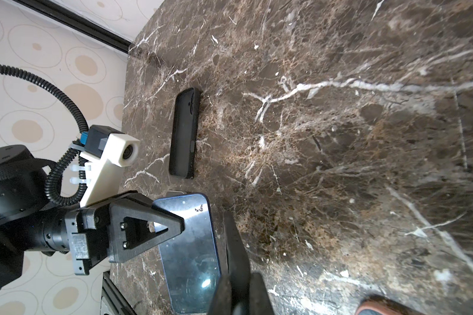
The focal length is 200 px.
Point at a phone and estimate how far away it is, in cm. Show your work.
Location: (189, 252)
Endpoints: (179, 195), (198, 312)
Size in pixels = √((198 − 179)² + (312 − 195)²) = 119 px
Physical size ≈ 14.2 cm
Depth = focal length × physical size ÷ size in pixels = 200 × 14.2 ÷ 119 = 23.9 cm
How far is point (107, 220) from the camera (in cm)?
22.0
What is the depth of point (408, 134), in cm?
14.7
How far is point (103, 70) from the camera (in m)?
0.67
